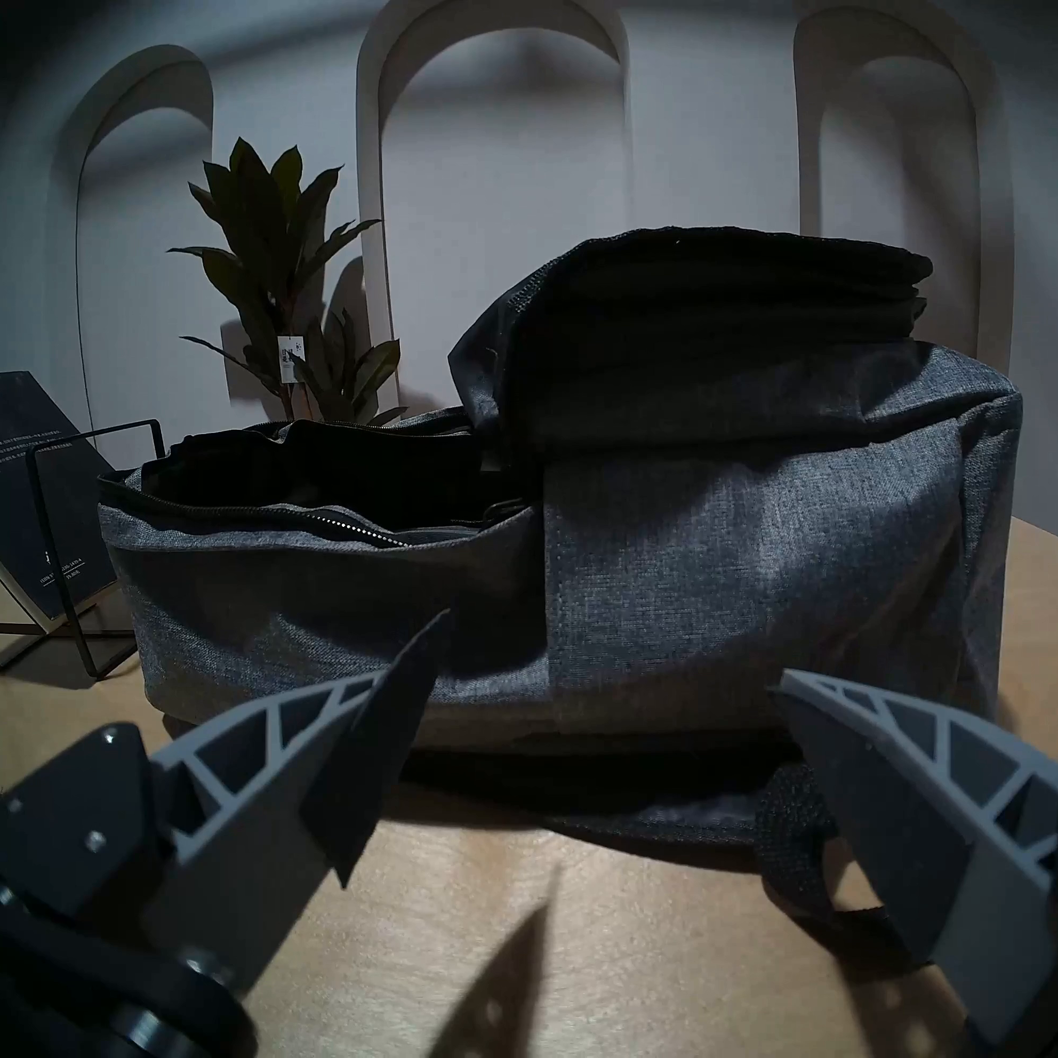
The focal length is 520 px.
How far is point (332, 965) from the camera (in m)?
0.12
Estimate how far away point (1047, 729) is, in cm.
20.1
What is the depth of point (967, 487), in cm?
15.6
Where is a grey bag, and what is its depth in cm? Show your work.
Location: (705, 475)
Edges: (547, 265), (579, 734)
Apparent size = sqrt((579 - 547)**2 + (734 - 265)**2) = 470 px
Real size ~ 13.9 cm
Depth = focal length * real size / apparent size = 520 * 13.9 / 470 = 15.4 cm
